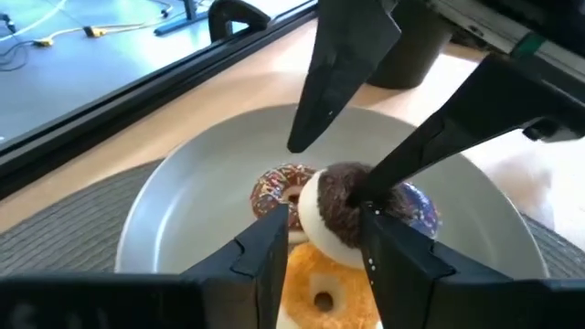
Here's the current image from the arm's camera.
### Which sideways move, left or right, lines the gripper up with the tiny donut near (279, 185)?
Left.

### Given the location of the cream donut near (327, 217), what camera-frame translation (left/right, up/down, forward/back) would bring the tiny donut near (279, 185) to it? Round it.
Right 2 cm, down 1 cm, back 4 cm.

